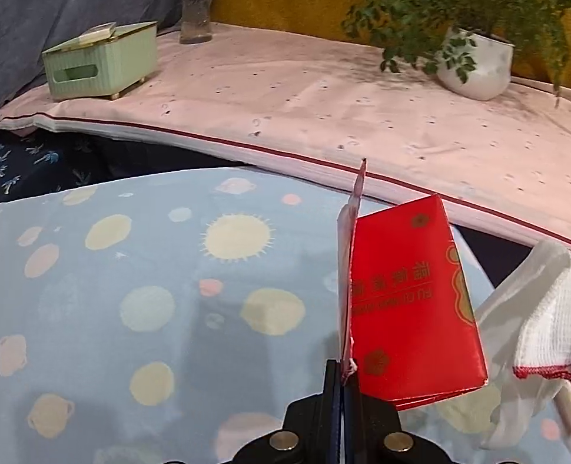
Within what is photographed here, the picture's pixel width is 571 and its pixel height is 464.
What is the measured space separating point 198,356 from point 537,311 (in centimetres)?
21.4

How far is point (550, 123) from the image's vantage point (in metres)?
0.595

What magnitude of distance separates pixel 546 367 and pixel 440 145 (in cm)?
37.8

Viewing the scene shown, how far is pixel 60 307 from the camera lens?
0.893ft

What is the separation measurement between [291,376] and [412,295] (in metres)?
0.133

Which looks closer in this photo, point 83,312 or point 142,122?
point 83,312

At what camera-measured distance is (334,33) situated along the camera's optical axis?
3.089 ft

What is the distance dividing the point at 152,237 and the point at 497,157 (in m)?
0.433

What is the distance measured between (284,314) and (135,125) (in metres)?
0.365

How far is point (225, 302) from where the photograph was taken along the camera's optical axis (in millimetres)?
280

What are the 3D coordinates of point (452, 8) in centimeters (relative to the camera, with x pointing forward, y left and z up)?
(58.8, -31.6, 47.7)

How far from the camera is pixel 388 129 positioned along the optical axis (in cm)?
45.6

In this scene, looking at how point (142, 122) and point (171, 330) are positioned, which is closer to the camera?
point (171, 330)

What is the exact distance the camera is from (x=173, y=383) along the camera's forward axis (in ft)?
0.741

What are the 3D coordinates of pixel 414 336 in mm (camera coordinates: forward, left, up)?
(120, -46, -37)

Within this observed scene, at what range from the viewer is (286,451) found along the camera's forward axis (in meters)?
0.070

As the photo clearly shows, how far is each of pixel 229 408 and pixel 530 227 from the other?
1.117 ft

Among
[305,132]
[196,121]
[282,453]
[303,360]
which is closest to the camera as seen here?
[282,453]

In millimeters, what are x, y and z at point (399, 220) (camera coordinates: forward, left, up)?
(152, -49, 6)

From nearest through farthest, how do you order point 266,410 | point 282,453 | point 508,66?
1. point 282,453
2. point 266,410
3. point 508,66

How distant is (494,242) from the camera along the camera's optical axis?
356mm

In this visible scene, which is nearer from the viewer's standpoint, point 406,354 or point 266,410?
point 406,354

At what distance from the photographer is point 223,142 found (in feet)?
1.403
